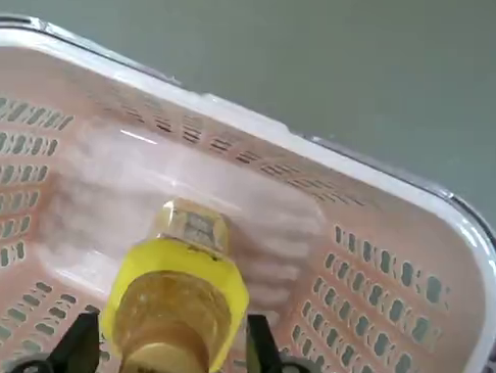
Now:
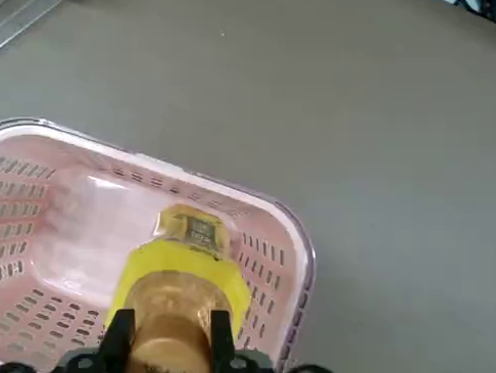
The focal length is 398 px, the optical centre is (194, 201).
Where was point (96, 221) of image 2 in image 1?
[128, 192]
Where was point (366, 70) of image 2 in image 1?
out of view
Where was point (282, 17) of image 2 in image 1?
out of view
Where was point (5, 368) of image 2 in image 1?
on the gripper
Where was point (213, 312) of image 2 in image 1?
on the gripper
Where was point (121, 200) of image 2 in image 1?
[164, 166]
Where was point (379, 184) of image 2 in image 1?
out of view
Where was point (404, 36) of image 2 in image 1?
out of view
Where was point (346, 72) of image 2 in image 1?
out of view
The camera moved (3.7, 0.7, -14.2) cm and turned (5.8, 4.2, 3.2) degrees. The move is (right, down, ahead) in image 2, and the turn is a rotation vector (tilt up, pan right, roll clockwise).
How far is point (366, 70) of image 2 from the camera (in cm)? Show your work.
Same point in image 1: out of view, so can't triangulate
Depth ≈ 49.8 cm
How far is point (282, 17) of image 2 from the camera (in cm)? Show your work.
Same point in image 1: out of view, so can't triangulate
Depth ≈ 48.8 cm
